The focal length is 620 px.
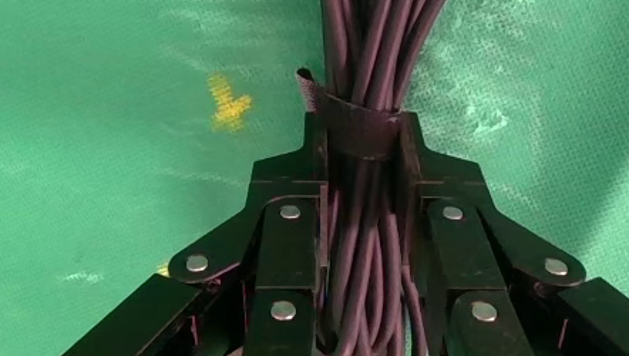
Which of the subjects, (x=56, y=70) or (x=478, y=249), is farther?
(x=56, y=70)

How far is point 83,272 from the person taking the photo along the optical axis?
0.20 m

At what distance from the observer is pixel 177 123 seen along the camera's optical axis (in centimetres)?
18.1

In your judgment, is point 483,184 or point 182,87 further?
point 182,87

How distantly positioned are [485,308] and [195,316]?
0.04 m

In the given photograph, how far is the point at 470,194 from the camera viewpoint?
131mm

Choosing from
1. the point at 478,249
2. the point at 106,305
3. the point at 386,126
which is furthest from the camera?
the point at 106,305

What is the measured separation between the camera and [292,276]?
0.343 feet

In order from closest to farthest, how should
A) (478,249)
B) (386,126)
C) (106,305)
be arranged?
1. (478,249)
2. (386,126)
3. (106,305)

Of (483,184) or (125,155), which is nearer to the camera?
(483,184)

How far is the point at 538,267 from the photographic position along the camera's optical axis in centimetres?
11.0

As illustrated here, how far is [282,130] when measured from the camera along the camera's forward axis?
180 mm

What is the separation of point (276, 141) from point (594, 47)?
0.09 meters

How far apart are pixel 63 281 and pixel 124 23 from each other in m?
0.09

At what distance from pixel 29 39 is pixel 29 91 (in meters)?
0.02

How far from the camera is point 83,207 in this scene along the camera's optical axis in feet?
0.63

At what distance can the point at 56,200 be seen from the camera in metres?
0.19

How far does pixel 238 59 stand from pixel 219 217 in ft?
0.16

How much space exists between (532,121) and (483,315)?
0.313ft

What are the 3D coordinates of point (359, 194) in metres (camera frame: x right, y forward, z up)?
(0.011, 0.156, -0.004)

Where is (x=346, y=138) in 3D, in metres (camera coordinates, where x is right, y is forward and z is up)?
(0.008, 0.153, 0.010)

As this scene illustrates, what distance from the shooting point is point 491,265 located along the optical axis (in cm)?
10.6

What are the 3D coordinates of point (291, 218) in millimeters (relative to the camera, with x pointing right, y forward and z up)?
(-4, 121, -8)
